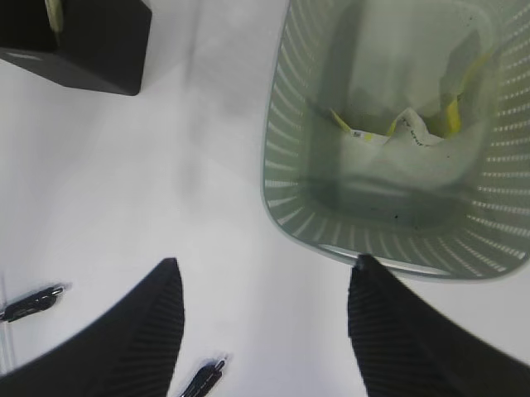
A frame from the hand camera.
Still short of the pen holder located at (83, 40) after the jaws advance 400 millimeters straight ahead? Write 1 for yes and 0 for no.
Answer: 0
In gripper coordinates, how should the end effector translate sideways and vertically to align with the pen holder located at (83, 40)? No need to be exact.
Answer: Move 0.11 meters to the left and 0.05 meters up.
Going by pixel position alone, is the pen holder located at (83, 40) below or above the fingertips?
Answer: In the 2D image, the pen holder located at (83, 40) is above the fingertips.
